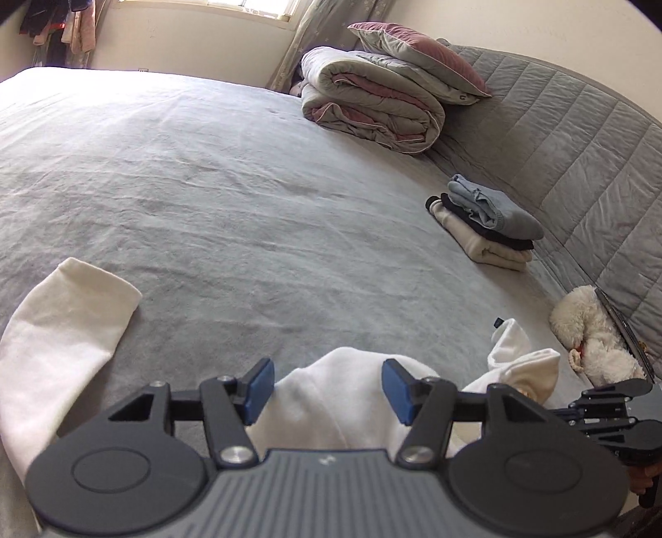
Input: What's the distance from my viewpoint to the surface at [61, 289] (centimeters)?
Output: 16.6 cm
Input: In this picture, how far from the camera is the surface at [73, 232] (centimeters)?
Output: 22.7 cm
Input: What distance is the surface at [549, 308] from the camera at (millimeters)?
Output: 530 mm
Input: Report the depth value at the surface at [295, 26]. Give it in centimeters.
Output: 171.0 cm
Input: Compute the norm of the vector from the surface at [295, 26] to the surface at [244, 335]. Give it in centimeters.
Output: 254.4 cm
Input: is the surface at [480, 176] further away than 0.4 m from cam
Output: yes
